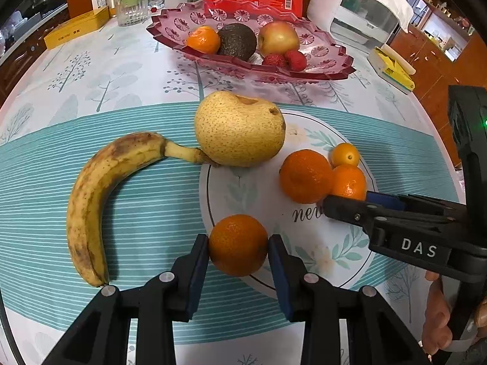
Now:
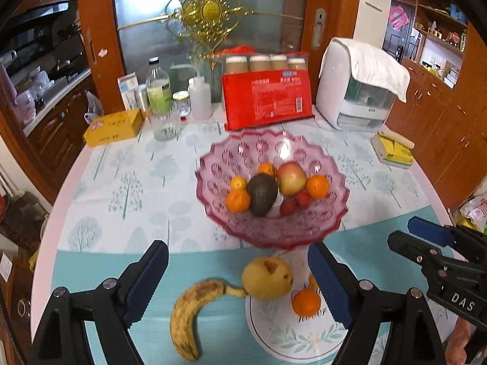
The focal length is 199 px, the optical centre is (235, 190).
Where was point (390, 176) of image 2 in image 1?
[390, 90]
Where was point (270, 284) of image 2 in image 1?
[244, 118]
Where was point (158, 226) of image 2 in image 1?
[95, 89]
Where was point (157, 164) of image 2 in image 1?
[114, 40]
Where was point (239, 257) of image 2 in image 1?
hidden
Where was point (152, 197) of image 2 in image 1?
[98, 65]
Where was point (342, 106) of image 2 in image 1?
[337, 12]
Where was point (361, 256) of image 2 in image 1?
[372, 148]
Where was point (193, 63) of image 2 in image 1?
out of view
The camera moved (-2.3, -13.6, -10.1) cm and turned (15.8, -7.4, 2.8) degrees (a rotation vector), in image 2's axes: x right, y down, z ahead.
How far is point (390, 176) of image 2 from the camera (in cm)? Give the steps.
Match in image 1: (390, 90)
Lens distortion: too large to triangulate
Estimated depth ≈ 44.6 cm
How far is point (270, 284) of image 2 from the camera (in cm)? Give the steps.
Match in image 1: (244, 118)
Lens distortion: too large to triangulate
Estimated depth ≈ 23.6 cm
